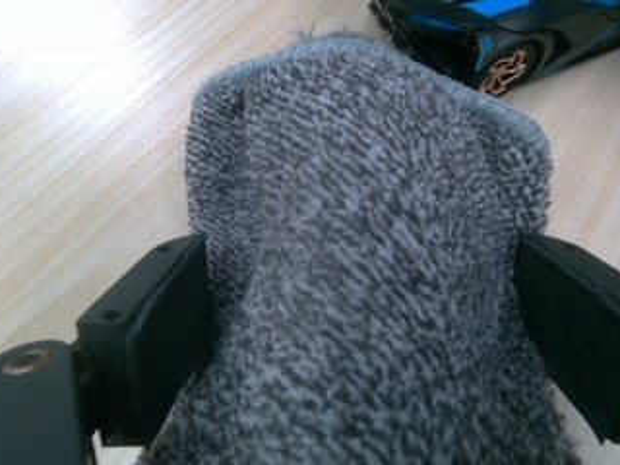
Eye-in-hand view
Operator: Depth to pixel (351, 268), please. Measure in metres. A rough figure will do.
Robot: 0.07 m
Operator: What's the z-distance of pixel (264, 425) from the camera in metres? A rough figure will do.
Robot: 0.06 m
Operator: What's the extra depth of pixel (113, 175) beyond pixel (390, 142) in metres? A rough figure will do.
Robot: 0.05 m
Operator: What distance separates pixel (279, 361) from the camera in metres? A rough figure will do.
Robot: 0.07 m
